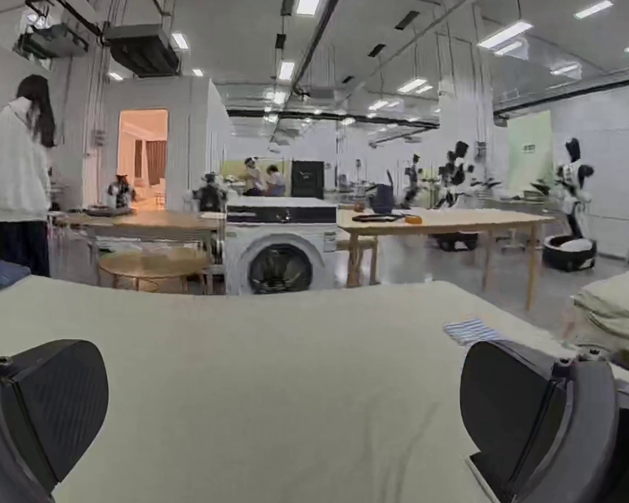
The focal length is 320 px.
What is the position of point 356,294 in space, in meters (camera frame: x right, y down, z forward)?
(0.159, 0.164, 1.190)

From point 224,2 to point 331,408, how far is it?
330.22 inches

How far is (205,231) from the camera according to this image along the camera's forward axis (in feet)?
5.32

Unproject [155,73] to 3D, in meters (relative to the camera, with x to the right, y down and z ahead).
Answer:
(-3.291, -3.596, 5.205)

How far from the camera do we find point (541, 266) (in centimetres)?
344.2

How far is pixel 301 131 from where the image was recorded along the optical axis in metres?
8.50

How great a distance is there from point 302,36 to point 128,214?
8.47 meters

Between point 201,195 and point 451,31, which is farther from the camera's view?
point 451,31

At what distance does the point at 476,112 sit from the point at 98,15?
7.65 meters

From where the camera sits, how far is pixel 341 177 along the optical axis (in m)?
8.72

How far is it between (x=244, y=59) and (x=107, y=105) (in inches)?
184.05

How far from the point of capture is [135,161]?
5917 millimetres

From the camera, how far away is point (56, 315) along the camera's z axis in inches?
28.69

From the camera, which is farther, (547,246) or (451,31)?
(451,31)

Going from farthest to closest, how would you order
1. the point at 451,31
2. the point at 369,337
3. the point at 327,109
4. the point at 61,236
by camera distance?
the point at 327,109 → the point at 451,31 → the point at 61,236 → the point at 369,337

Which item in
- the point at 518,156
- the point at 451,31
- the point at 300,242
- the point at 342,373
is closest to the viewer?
the point at 342,373

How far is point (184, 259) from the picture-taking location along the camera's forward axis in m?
2.01

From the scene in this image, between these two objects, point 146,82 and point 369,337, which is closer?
point 369,337

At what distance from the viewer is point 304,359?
29.71 inches

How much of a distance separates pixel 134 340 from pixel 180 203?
19.778 ft

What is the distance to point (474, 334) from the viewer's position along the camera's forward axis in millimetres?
834

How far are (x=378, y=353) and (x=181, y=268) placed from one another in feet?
4.68

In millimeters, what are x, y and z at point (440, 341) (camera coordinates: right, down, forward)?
(350, 259, 831)
